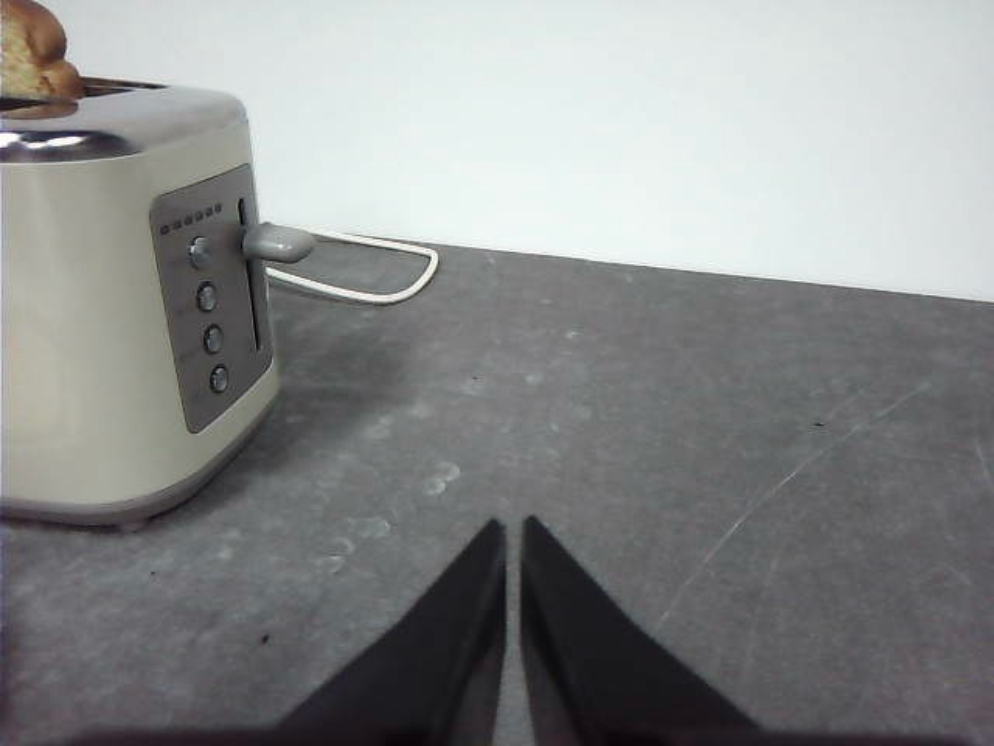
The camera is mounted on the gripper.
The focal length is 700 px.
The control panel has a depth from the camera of 32.3 cm.
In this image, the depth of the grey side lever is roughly 33.9 cm.
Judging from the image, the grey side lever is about 3.2 cm long.
